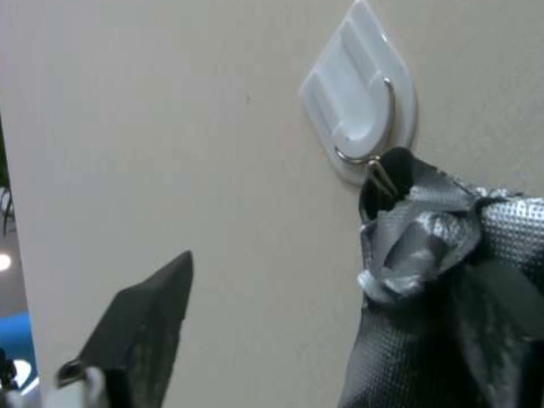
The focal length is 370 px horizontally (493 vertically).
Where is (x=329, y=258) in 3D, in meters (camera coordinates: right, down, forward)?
(0.027, 0.019, 0.169)

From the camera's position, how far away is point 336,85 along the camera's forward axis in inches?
6.52

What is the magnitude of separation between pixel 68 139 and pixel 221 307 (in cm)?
32.1

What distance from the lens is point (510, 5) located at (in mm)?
121

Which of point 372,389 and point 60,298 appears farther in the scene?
point 60,298

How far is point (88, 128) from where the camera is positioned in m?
0.39

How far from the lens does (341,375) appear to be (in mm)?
162

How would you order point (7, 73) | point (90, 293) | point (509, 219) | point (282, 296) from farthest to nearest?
point (7, 73) → point (90, 293) → point (282, 296) → point (509, 219)

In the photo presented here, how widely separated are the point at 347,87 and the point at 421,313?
0.08m

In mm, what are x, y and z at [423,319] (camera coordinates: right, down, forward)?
(51, 29, 121)

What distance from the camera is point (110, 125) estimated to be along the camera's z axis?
1.157 feet

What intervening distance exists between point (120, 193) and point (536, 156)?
314 millimetres

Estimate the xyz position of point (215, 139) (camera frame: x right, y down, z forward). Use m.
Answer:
(-0.035, -0.030, 0.232)

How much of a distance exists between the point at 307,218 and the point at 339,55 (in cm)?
5.8

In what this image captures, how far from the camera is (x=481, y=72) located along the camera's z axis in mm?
127

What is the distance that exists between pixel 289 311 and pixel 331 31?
0.340ft

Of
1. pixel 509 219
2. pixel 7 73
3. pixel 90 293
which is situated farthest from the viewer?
pixel 7 73

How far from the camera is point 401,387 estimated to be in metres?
0.12

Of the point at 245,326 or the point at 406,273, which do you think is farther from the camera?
the point at 245,326

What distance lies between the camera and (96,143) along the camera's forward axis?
0.38 m

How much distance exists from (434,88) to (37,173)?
0.57 meters

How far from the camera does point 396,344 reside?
12.5 cm

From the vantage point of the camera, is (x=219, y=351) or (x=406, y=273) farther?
(x=219, y=351)
